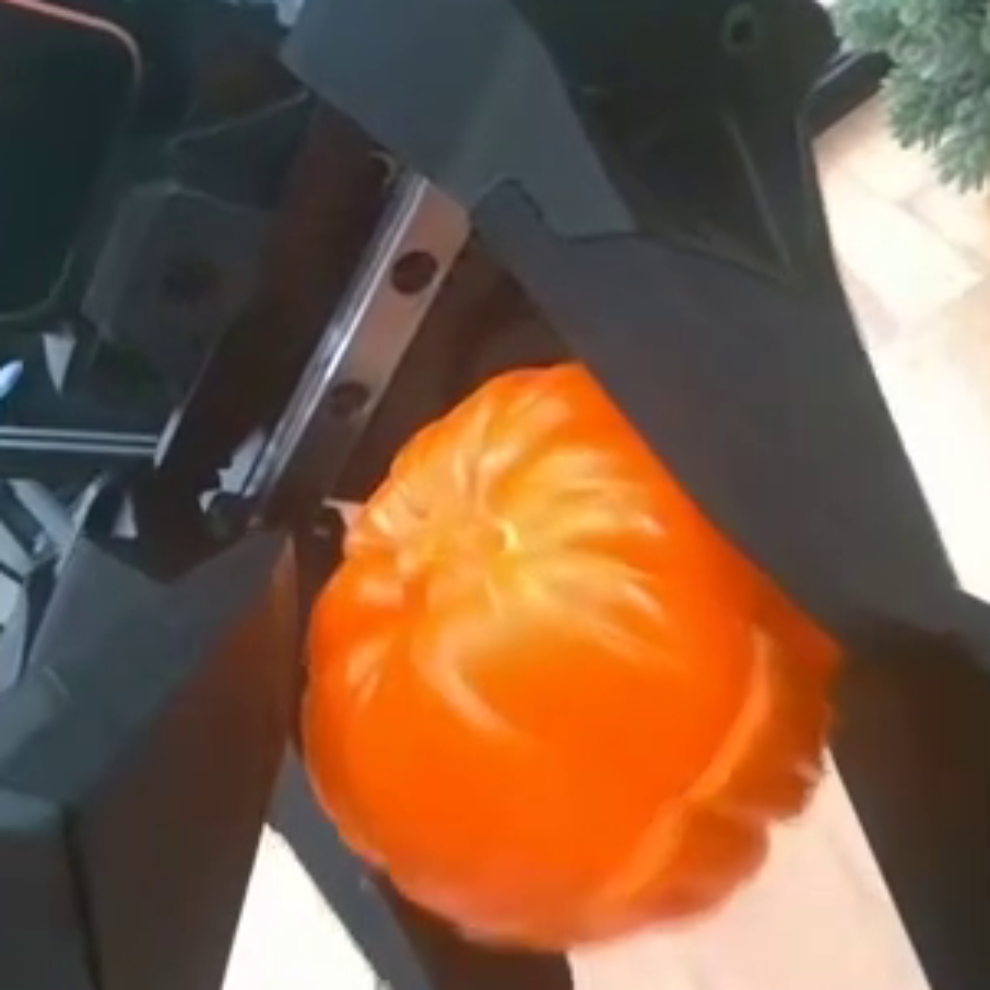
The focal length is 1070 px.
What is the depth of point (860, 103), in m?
0.500
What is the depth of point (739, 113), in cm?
10.8
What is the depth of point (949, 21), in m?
0.287
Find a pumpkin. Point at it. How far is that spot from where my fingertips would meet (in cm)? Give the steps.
Where the fingertips would meet: at (569, 586), depth ≈ 10.9 cm
Pumpkin: at (568, 706), depth ≈ 8.9 cm
Ahead = object depth - fingertip depth = 8.9 - 10.9 = -2.0 cm
Right of the fingertips ≈ -0.2 cm
Down from the fingertips ≈ 0.7 cm
Distance = √(ahead² + right² + down²) = √((-2.0)² + (-0.2)² + 0.7²) = 2.1 cm
